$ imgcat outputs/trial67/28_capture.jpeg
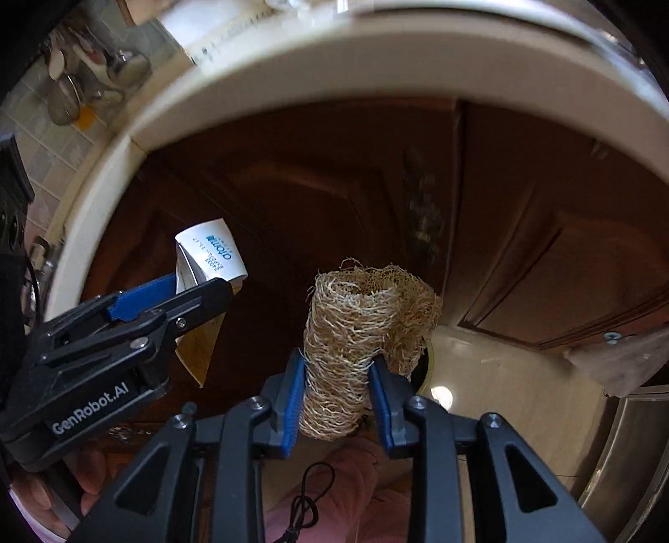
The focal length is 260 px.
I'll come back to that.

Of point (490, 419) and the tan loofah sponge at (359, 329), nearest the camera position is point (490, 419).
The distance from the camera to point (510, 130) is 3.3 inches.
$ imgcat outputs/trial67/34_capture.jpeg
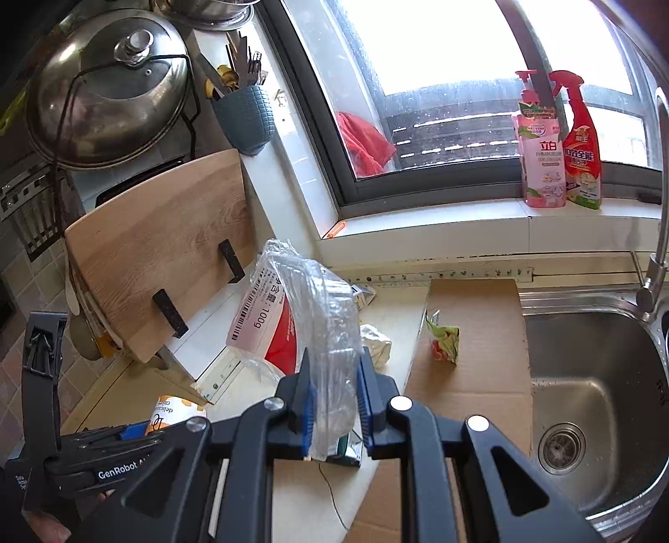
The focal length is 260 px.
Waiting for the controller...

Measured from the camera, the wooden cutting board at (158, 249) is 11.1 inches away.
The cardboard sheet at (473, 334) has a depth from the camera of 12.7 inches.
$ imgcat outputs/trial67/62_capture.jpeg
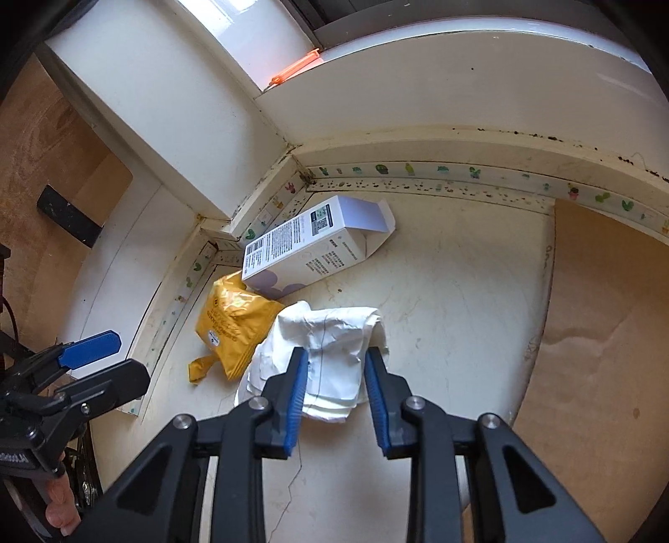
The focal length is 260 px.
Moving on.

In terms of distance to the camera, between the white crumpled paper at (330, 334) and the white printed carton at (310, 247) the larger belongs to the white printed carton.
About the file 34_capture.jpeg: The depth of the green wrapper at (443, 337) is 11.1 inches.
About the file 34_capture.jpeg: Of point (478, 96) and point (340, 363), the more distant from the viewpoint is point (478, 96).
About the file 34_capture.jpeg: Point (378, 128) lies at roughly 20.2 inches from the camera.
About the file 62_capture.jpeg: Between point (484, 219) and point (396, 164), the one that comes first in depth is point (484, 219).
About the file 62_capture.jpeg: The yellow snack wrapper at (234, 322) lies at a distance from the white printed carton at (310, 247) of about 2.9 inches.
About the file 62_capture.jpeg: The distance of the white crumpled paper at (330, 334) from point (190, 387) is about 7.0 inches.
